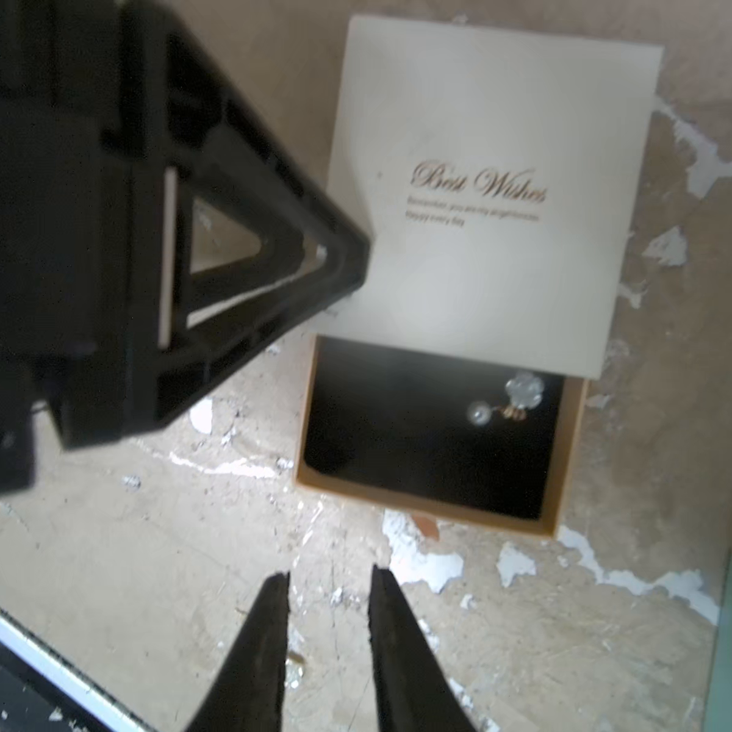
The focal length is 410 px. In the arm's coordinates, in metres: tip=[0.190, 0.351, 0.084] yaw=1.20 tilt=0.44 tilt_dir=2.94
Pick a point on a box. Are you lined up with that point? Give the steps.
Box: at (488, 138)
Going straight down, the gripper lands at: (342, 489)
Offset right in the picture ≈ 0.045 m
Offset up in the picture ≈ 0.112 m
Picture right, in the arm's axes = (cos(yaw), sin(yaw)) = (cos(1.20), sin(1.20)) = (0.362, 0.932)
Picture up, in the arm's axes = (-sin(yaw), cos(yaw)) = (-0.932, 0.362)
Move = offset right × picture right + offset up × picture up = 0.045 × (0.362, 0.932) + 0.112 × (-0.932, 0.362) = (-0.088, 0.082) m
Goal = tip + move = (0.190, 0.351) + (-0.088, 0.082) = (0.102, 0.433) m
Distance to move = √((-0.088)² + 0.082²) = 0.120 m
Lined up (within 0.02 m)? 0.120 ≥ 0.02, so no
